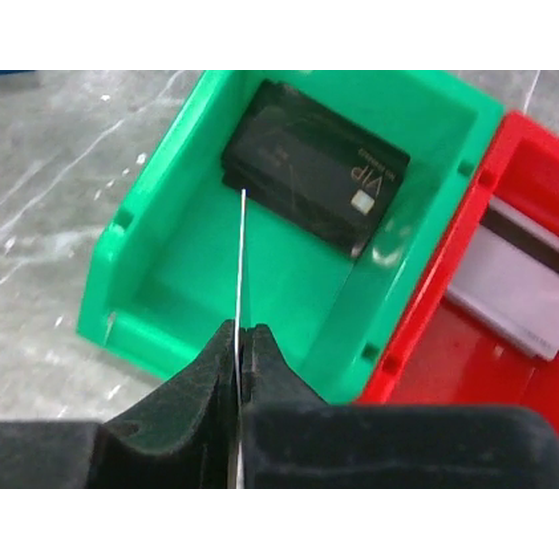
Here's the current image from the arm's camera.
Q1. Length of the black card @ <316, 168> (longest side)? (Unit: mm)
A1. 92

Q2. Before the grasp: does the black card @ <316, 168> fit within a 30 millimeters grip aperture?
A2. nope

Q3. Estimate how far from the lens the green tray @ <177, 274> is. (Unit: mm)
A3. 282

